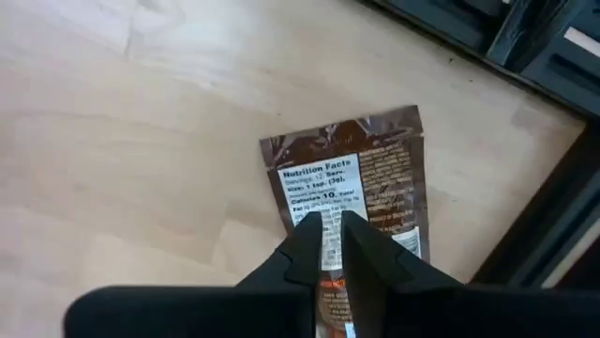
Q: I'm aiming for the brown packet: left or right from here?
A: Going by the photo, right.
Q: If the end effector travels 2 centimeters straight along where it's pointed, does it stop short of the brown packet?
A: yes
